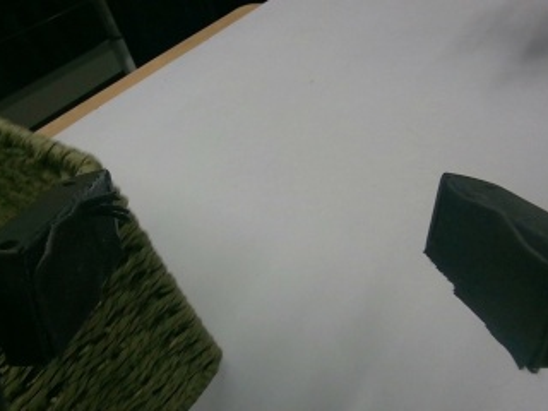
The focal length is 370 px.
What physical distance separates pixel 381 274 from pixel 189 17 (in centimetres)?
262.6

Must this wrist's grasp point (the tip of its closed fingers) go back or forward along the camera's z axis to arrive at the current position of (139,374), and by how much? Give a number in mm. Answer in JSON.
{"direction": "forward", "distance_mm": 21}

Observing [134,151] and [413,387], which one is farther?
[134,151]

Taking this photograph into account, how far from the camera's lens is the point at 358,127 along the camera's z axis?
300 millimetres

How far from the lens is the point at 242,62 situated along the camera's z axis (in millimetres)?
449

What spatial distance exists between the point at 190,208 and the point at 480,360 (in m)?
0.19

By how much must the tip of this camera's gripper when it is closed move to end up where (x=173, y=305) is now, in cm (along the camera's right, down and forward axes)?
(-3.9, 3.5, 2.3)

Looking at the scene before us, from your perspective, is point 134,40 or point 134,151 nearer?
point 134,151

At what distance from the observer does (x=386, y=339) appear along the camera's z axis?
0.17 m

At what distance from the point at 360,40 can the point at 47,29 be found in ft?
5.29

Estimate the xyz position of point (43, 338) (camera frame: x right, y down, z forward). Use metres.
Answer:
(-0.043, 0.025, 0.066)

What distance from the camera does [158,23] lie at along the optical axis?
7.356 feet

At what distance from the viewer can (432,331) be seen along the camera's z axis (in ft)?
0.56

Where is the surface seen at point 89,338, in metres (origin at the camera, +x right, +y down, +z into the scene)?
(-0.057, 0.041, 0.110)

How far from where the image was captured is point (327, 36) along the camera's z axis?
0.45m

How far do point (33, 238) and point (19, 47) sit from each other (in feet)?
6.03

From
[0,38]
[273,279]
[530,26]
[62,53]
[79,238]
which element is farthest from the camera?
[62,53]

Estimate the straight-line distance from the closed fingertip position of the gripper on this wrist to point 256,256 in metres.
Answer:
0.11

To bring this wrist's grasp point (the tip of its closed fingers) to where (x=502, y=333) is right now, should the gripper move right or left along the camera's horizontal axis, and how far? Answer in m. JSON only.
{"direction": "right", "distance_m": 0.044}

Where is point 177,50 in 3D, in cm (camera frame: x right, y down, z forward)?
(-15.7, -25.1, 59.1)

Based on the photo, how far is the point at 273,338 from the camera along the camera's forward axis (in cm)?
18.2

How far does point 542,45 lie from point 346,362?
0.34 meters

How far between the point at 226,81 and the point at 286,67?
0.07m

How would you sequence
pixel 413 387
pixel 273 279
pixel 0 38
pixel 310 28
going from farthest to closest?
pixel 0 38, pixel 310 28, pixel 273 279, pixel 413 387

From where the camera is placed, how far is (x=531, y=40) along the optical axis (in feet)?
1.15

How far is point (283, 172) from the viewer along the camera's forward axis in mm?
275

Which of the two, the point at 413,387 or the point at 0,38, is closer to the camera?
the point at 413,387
